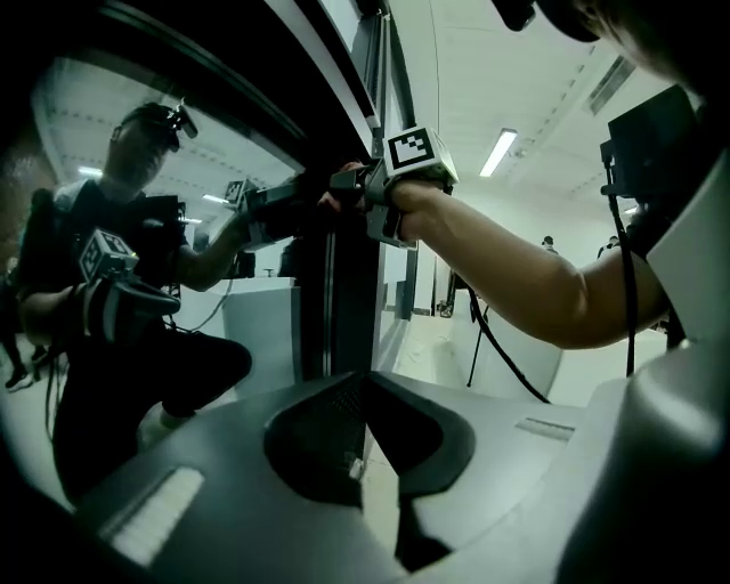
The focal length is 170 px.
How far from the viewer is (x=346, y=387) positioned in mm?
88

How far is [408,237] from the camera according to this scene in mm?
238

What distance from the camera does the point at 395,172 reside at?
0.185 m

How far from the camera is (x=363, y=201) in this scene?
265mm

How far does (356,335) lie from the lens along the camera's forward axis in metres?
0.361

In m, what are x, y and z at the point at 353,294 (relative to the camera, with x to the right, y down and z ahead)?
(-0.026, 0.011, 0.356)

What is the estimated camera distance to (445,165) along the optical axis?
16.6cm

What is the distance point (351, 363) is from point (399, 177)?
0.363 m

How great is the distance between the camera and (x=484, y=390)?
66.2 centimetres

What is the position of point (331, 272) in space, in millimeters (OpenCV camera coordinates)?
(-72, -37, 360)

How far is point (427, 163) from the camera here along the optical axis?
166mm

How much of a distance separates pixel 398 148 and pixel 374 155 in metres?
0.178

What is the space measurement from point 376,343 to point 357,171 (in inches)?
13.21
